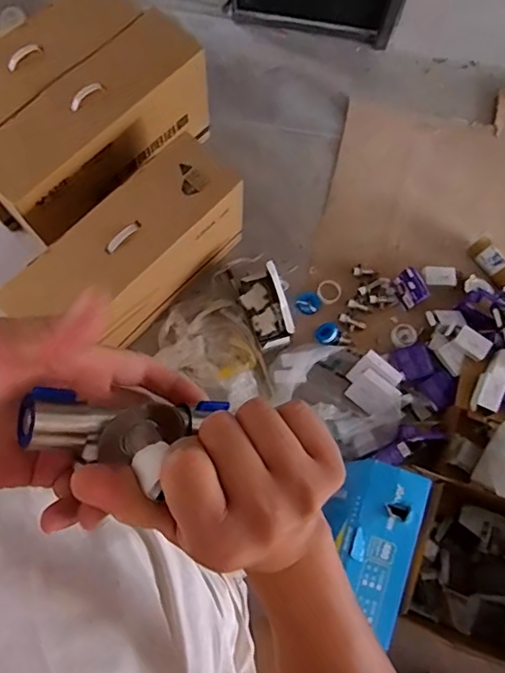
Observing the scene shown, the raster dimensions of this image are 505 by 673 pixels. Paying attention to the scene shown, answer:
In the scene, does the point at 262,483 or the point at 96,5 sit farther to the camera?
the point at 96,5

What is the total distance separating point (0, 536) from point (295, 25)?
1.938 m

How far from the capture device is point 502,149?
1728 mm

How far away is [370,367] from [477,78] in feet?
3.588

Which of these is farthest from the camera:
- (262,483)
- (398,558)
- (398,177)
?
(398,177)

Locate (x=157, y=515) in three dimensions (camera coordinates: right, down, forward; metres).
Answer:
(-0.047, 0.088, 0.255)

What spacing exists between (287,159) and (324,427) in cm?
159.2

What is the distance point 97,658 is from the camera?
0.276 metres

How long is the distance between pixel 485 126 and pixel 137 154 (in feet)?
3.795

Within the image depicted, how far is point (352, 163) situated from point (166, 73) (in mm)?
682

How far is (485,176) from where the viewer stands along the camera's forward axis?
171.6 centimetres

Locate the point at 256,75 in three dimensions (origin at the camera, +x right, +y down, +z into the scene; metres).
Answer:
(0.013, -0.900, 1.782)

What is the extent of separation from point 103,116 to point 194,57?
290mm

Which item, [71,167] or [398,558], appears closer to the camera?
[398,558]

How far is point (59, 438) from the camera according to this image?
0.263 m

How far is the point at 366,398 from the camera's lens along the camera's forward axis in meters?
1.431

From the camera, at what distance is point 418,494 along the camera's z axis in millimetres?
1024

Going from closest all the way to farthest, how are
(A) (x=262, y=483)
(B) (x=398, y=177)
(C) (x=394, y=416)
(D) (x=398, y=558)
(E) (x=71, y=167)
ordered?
1. (A) (x=262, y=483)
2. (D) (x=398, y=558)
3. (E) (x=71, y=167)
4. (C) (x=394, y=416)
5. (B) (x=398, y=177)

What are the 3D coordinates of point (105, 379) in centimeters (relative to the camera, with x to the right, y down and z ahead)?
(-8.7, 2.5, 30.4)

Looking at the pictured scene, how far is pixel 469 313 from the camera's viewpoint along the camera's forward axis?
1.475 meters

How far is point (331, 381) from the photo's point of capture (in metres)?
1.503

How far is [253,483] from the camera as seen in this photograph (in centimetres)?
24.4
